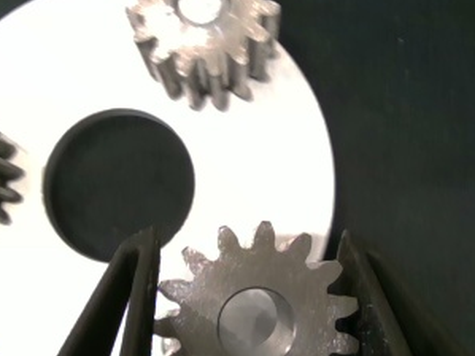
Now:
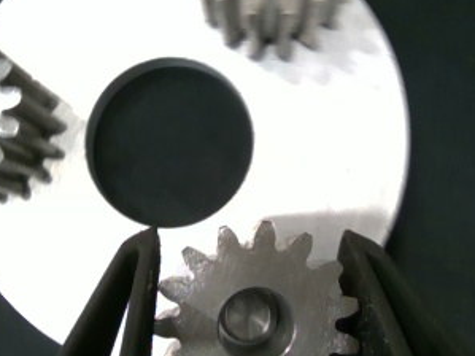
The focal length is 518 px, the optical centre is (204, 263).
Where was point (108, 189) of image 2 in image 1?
[64, 229]
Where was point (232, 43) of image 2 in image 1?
[173, 95]
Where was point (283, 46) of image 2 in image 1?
[218, 97]
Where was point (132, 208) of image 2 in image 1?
[86, 245]
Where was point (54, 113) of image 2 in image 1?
[11, 162]
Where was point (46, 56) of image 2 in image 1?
[5, 107]
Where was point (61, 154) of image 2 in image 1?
[19, 198]
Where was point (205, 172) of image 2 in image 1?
[152, 211]
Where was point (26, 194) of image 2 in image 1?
out of view
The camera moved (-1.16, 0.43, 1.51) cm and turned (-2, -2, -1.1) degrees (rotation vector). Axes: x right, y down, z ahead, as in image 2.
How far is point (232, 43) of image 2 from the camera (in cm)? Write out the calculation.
In image 1: (173, 95)
Lens distortion: small
With the camera's turn undone = (173, 95) rotated by (2, 2, 1.1) degrees = (194, 75)
Shift in x = 194 - 232 = -38 px
Pixels from centre = 194 - 204 = -10 px
Depth = (focal length · move right - pixels from centre · move ahead) / shift = (518 · (-1.16) - (-10) · 1.51) / (-38) = (-600.88 - (-15.1)) / (-38) = -585.78 / (-38) = 15.4 cm
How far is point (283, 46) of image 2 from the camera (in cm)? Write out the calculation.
In image 1: (218, 97)
Lens distortion: small
With the camera's turn undone = (218, 97) rotated by (2, 2, 1.1) degrees = (240, 77)
Shift in x = 240 - 283 = -43 px
Pixels from centre = 240 - 204 = 36 px
Depth = (focal length · move right - pixels from centre · move ahead) / shift = (518 · (-1.16) - 36 · 1.51) / (-43) = (-600.88 - 54.36) / (-43) = -655.24 / (-43) = 15.2 cm
